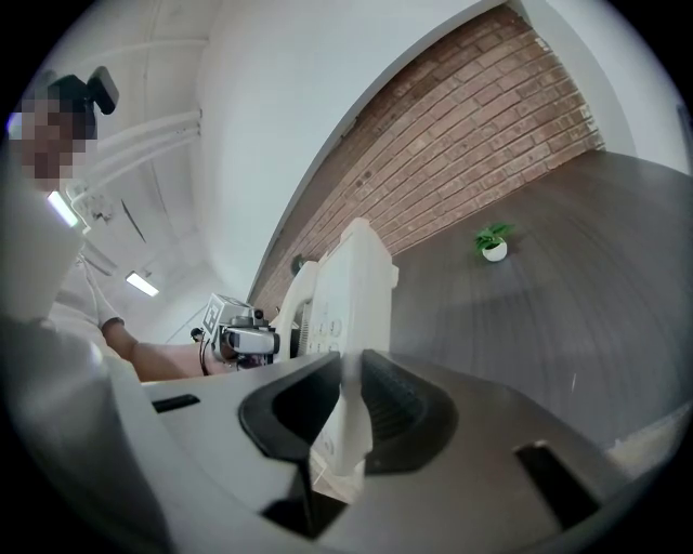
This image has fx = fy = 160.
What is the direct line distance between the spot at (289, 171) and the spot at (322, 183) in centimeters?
Approximately 20.1 cm
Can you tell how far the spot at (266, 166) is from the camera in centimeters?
Approximately 83.3 cm
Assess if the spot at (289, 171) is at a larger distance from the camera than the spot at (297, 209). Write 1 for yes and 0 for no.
0
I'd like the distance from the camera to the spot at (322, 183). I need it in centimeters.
Approximately 90.2 cm
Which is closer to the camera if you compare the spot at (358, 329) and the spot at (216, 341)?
The spot at (358, 329)
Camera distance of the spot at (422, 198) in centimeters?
Approximately 69.9 cm
